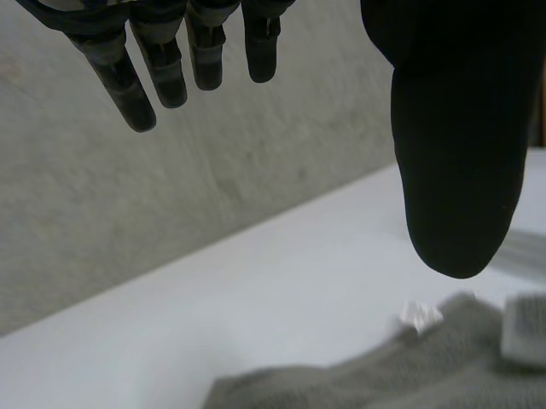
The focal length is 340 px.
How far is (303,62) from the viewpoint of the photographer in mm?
750

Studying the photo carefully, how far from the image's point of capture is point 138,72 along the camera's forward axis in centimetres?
59.9

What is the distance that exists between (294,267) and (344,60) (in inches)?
20.85

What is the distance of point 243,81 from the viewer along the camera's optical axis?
2.281ft

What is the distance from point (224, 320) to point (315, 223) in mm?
291

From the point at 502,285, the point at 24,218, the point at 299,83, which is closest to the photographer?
the point at 502,285

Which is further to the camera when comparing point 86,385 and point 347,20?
point 347,20

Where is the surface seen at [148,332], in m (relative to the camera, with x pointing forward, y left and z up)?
(0.486, 0.183, -0.183)

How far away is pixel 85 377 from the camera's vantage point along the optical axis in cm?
42.0

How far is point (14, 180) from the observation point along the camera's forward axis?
548 millimetres

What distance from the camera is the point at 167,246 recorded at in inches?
26.85

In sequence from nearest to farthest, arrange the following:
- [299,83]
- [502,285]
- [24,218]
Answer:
[502,285] < [24,218] < [299,83]

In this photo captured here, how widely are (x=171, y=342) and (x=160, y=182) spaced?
0.32 m

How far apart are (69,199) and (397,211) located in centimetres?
59.8

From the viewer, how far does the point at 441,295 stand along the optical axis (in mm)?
390

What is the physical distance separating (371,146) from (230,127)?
0.39 metres

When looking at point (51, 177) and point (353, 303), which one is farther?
point (51, 177)

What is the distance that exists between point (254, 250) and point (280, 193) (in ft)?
0.60

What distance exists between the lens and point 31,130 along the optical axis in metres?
0.55

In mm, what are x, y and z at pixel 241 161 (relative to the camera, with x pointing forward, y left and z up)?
(724, 69, 99)

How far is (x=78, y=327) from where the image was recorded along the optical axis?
0.54m

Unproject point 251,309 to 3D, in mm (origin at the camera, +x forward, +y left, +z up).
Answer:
(481, 32, -148)

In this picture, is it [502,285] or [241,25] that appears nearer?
[502,285]
